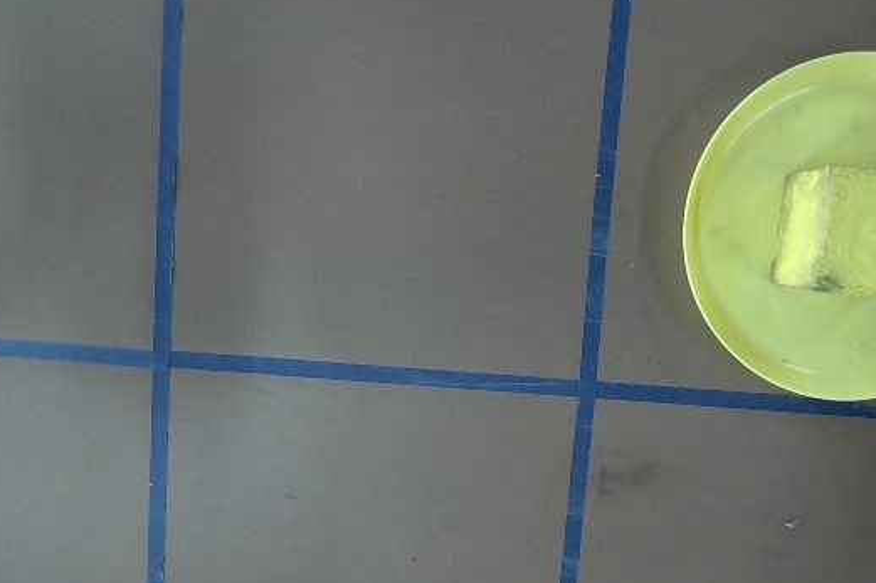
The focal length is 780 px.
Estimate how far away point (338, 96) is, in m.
0.425
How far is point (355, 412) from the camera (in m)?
0.447
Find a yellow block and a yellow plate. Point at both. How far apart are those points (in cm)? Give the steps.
Yellow block: at (866, 234), depth ≈ 37.1 cm
Yellow plate: at (740, 298), depth ≈ 43.3 cm
Offset across the image ≈ 4.9 cm
Depth offset = 43.3 - 37.1 = 6.2 cm
Straight-line distance = √(offset across the image² + depth offset²) = √(4.9² + 6.2²) = 7.9 cm
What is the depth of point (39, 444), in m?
0.451
